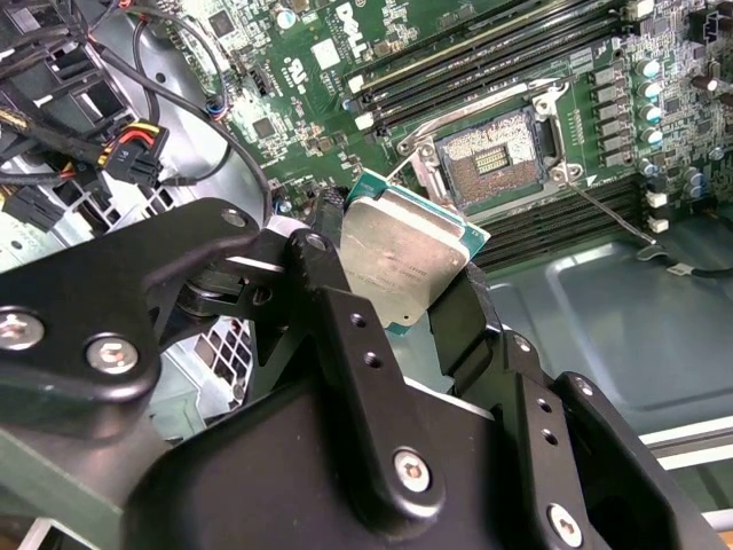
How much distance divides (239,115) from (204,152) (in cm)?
4.2

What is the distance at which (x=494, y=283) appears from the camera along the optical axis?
1.091 ft

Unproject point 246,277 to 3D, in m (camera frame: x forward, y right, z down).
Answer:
(0.110, -0.029, 0.002)

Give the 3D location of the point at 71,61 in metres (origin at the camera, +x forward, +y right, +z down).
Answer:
(0.195, -0.127, -0.091)

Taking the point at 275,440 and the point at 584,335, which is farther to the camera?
the point at 584,335

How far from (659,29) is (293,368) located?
268 millimetres

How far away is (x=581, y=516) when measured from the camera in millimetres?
72

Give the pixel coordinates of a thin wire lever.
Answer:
[607,212]

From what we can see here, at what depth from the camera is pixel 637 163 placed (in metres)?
0.28

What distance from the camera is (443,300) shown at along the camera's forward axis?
0.516ft

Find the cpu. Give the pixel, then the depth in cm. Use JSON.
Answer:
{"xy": [401, 257], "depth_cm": 15.0}

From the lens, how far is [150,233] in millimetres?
91

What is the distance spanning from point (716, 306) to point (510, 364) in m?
0.21

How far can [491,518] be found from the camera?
72 mm

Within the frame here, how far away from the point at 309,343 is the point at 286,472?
0.109 ft

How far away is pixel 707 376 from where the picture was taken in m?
0.22

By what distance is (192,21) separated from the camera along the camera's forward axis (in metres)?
0.24

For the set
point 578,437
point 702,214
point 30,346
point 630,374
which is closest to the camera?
point 30,346

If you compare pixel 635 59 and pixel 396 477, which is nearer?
pixel 396 477
